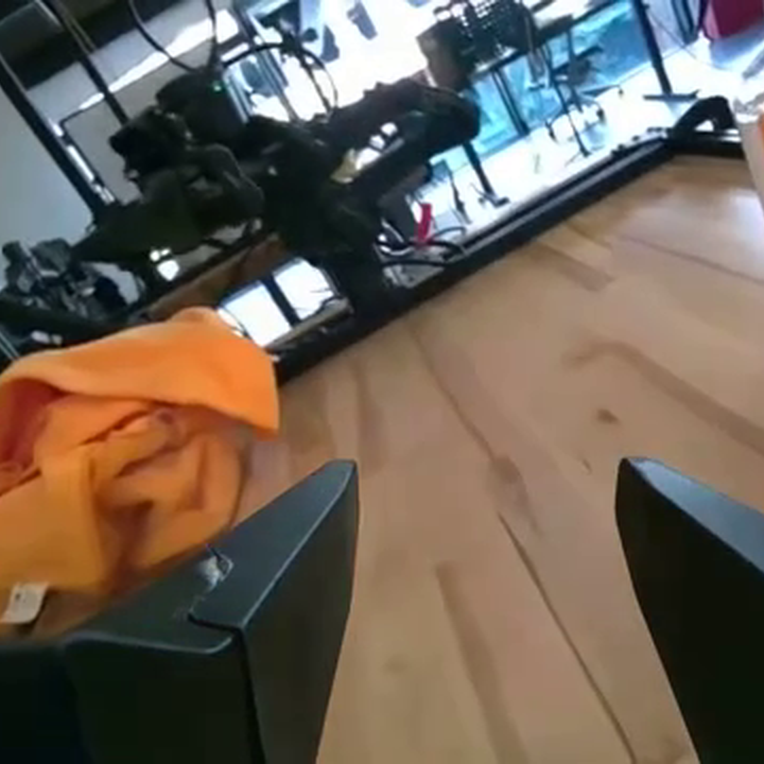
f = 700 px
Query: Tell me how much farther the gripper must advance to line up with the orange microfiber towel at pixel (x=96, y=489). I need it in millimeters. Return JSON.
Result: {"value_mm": 307}
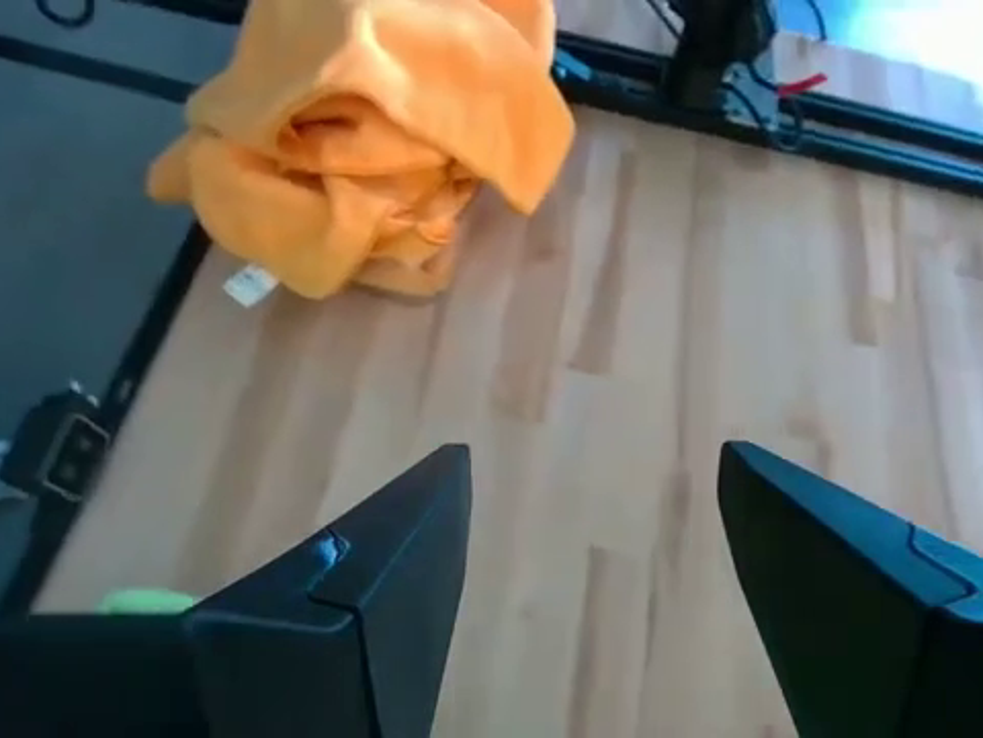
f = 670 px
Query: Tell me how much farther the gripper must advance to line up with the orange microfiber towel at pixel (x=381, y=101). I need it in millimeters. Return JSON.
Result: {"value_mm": 329}
